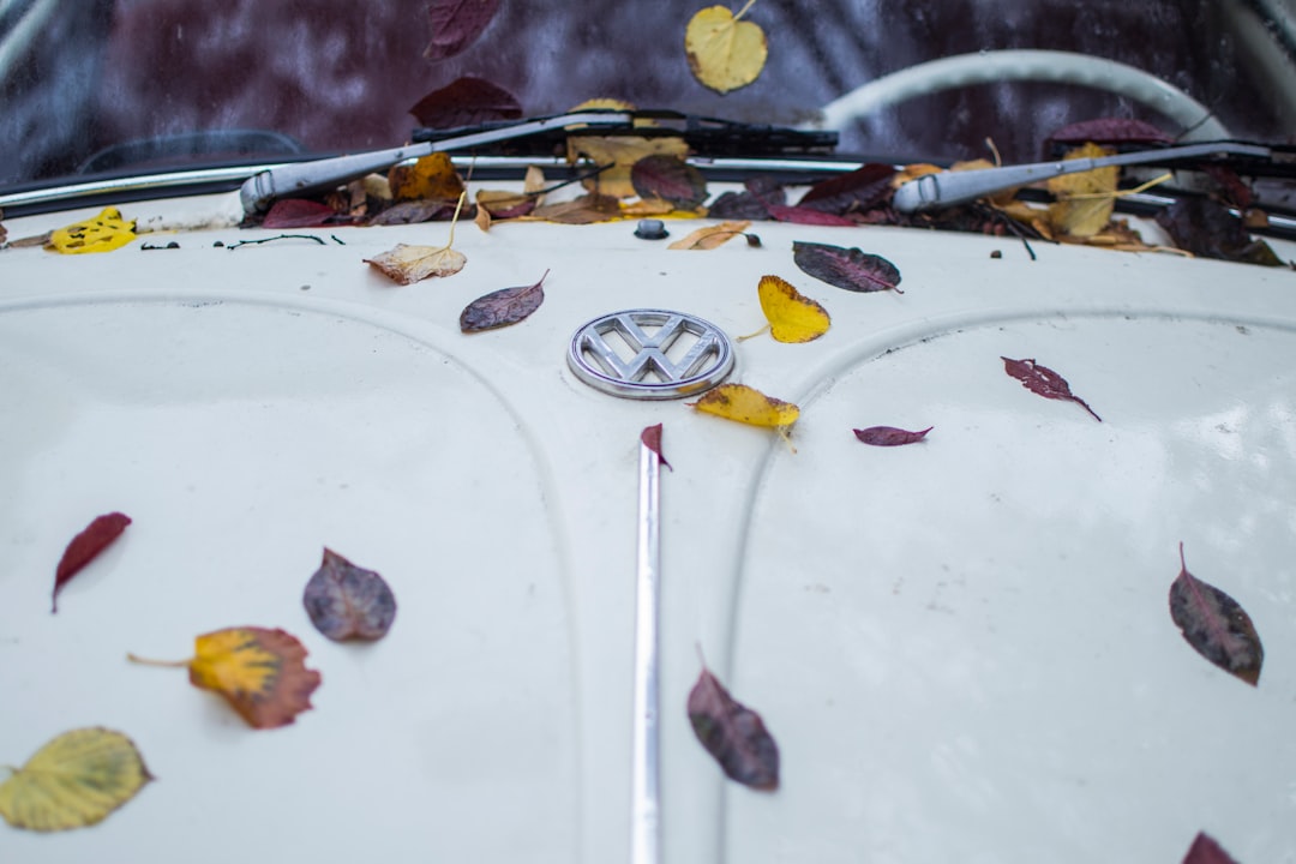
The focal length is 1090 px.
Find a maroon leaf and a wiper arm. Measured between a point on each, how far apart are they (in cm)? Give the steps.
Maroon leaf: pixel (1216, 625), depth ≈ 41.7 cm
Wiper arm: pixel (378, 161), depth ≈ 68.7 cm
Gap in the image plane ≈ 45.9 cm
Depth gap = 68.7 − 41.7 = 27.0 cm
Straight-line distance = √(gap in the image plane² + depth gap²) = √(45.9² + 27.0²) = 53.3 cm
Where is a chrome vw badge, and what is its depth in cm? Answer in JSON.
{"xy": [651, 354], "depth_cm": 50.9}
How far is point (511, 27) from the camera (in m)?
0.780
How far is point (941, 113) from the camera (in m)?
0.809
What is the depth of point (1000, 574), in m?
0.429
